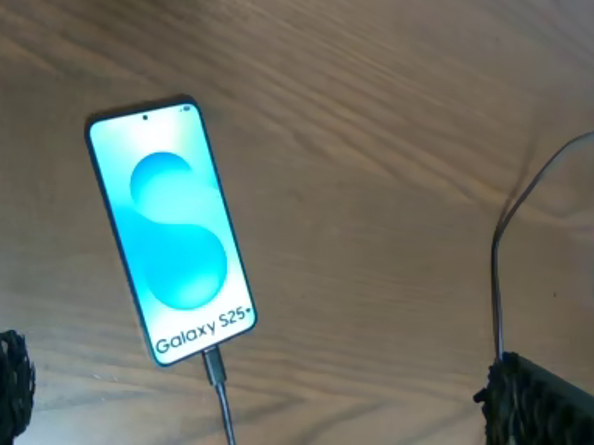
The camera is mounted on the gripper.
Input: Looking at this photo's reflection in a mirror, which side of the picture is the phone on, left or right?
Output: right
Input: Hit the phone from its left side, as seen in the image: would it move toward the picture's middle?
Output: yes
